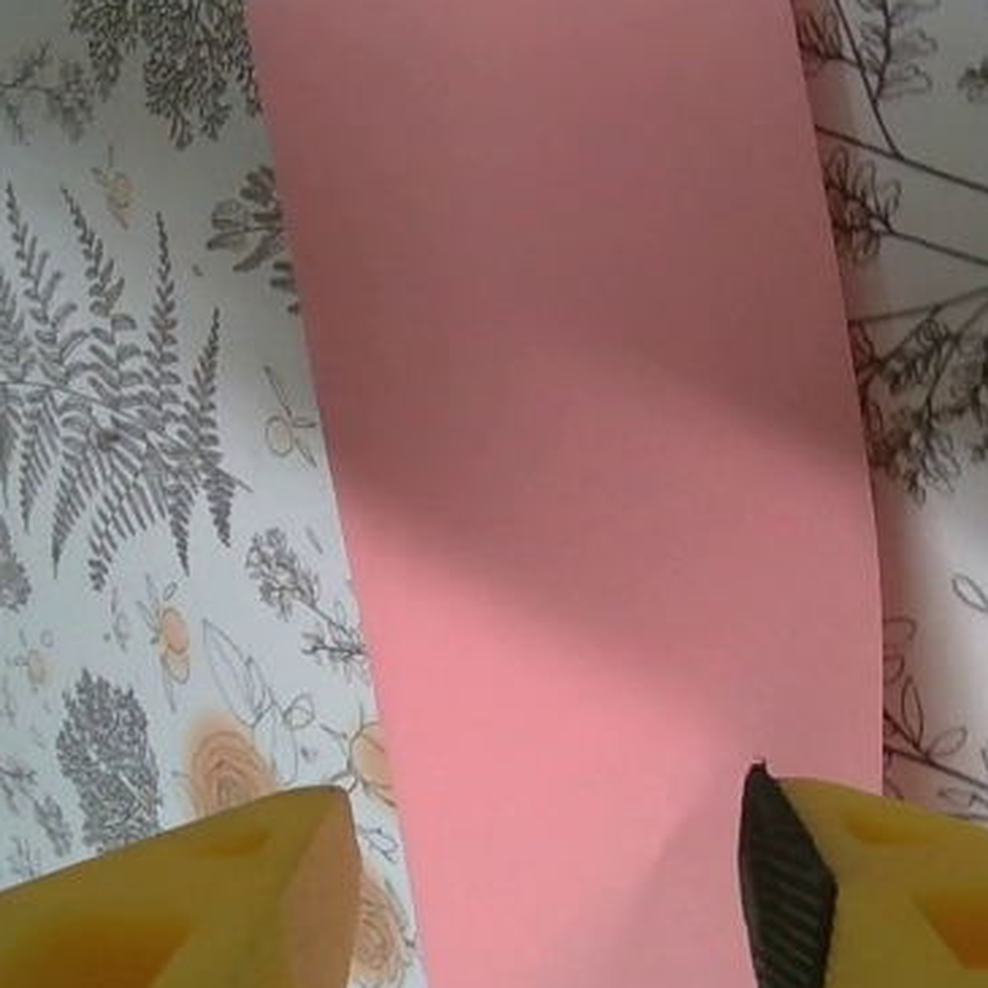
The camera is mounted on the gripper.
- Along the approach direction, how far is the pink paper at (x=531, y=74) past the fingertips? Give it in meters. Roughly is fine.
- 0.09 meters from the fingertips.
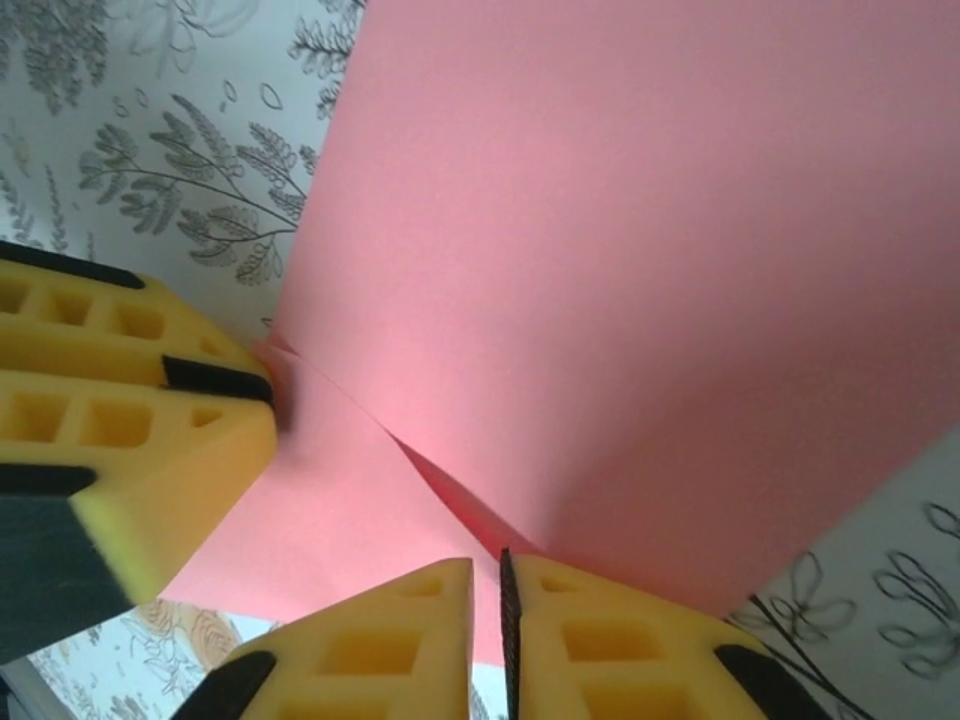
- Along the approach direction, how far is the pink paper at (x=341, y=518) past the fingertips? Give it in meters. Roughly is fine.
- 0.03 meters from the fingertips.
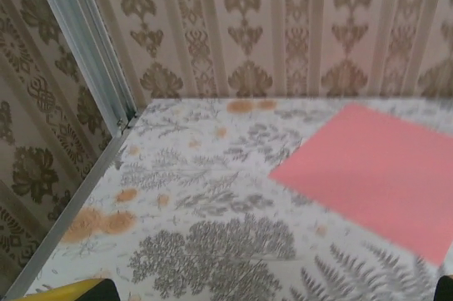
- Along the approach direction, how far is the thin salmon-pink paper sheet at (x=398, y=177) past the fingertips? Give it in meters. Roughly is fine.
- 0.26 meters from the fingertips.
